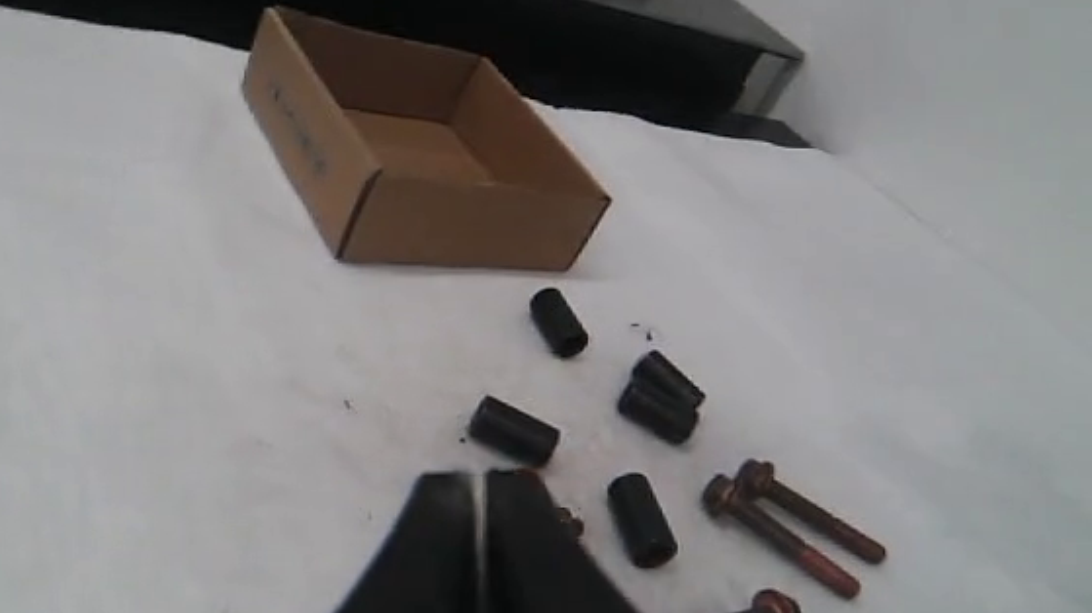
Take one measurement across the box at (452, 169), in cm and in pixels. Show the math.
Actual span ~ 16.9 cm
Opposite edges: (254, 120), (607, 207)
Apparent span = sqrt((607 - 254)**2 + (207 - 120)**2) = 364 px
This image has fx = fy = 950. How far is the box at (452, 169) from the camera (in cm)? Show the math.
Depth = focal length * actual span / apparent span = 950 * 16.9 / 364 = 44.1 cm
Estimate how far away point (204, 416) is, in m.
0.302
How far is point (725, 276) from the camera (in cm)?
50.3
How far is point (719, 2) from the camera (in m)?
0.845
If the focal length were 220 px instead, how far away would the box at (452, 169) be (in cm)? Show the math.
Depth = focal length * actual span / apparent span = 220 * 16.9 / 364 = 10.2 cm
